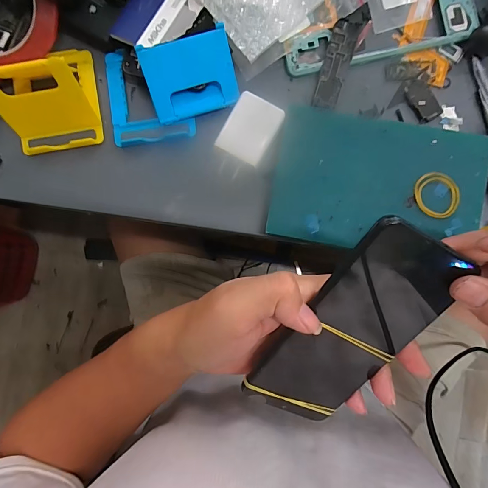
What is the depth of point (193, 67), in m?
0.263
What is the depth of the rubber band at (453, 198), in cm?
25.6
